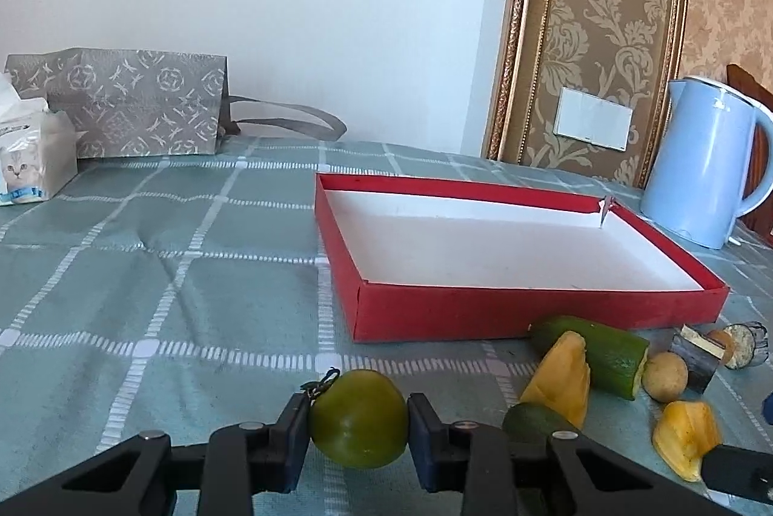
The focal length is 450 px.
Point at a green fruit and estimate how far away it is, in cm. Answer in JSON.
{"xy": [357, 421], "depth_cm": 13.3}
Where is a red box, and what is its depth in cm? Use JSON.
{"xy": [448, 260], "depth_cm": 32.4}
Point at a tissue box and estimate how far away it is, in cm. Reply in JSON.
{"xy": [17, 161], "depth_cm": 31.7}
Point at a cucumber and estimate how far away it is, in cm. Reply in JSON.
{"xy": [617, 356], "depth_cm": 20.5}
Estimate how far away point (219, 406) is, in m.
0.181
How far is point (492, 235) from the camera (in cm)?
37.7
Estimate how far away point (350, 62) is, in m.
0.725
